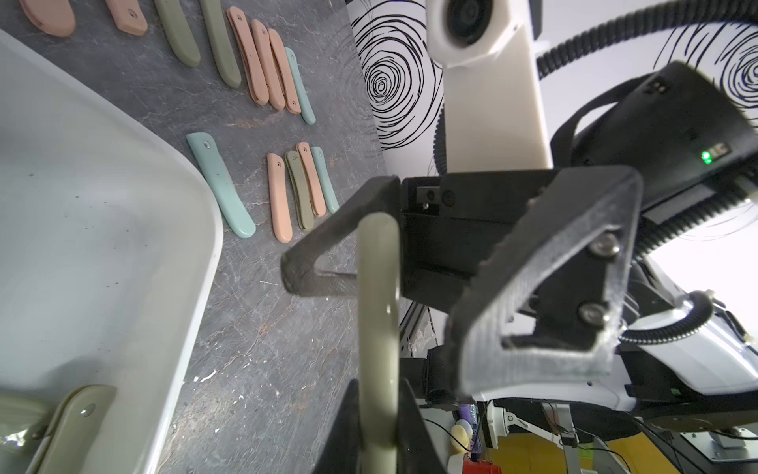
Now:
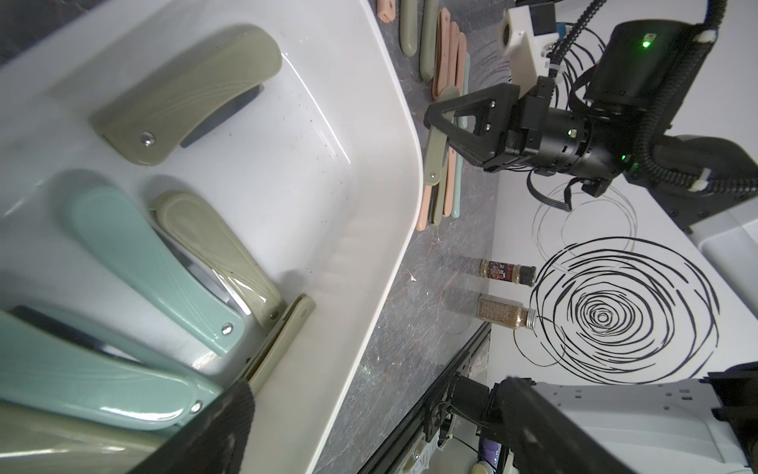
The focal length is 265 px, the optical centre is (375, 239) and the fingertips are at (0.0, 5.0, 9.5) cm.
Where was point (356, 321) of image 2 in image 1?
[158, 387]
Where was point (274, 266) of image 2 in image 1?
[27, 373]
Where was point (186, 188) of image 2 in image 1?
out of view
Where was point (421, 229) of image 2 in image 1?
[287, 241]
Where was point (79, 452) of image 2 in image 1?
out of view
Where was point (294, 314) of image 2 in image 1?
[64, 419]
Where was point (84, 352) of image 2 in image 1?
out of view
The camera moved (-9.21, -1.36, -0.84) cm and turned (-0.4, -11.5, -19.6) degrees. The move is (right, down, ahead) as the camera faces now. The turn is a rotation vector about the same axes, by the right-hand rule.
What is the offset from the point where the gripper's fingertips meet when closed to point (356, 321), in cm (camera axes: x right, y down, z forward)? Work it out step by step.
Same point in image 1: (158, 387)
Lens distortion: small
Without the rotation = (158, 387) rotated by (0.4, 11.5, 19.6) degrees = (205, 303)
Shift in x = 205 - 356 = -151 px
Pixels from centre = 205 - 375 = -170 px
Depth = (focal length * move right - pixels from centre * move ahead) / shift = (265 * (-9.21) - (-170) * (-0.84)) / (-151) = (-2440.65 - 142.8) / (-151) = -2583.45 / (-151) = 17.1 cm
Right of the camera ≈ -1.2 cm
Down from the camera ≈ 5.0 cm
Offset = (right, down, depth) - fingertips = (-1.2, 5.0, 17.1) - (0.0, 5.0, 9.5) = (-1.2, 0.0, 7.6) cm
Between the fingers? no
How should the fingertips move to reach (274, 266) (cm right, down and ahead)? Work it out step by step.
Same point in image 1: (27, 373)
Lens distortion: small
Without the rotation = (27, 373) rotated by (0.4, 11.5, 19.6) degrees = (125, 253)
Shift in x = 125 - 274 = -149 px
Pixels from centre = 125 - 375 = -250 px
Depth = (focal length * move right - pixels from centre * move ahead) / shift = (265 * (-9.21) - (-250) * (-0.84)) / (-149) = (-2440.65 - 210) / (-149) = -2650.65 / (-149) = 17.8 cm
Right of the camera = (x - centre x) * depth / focal length = (274 - 375) * 17.8 / 265 = -6.8 cm
Down from the camera = (y - centre y) * depth / focal length = (266 - 239) * 17.8 / 265 = 1.8 cm
Offset = (right, down, depth) - fingertips = (-6.8, 1.8, 17.8) - (0.0, 5.0, 9.5) = (-6.8, -3.2, 8.3) cm
Between the fingers? no
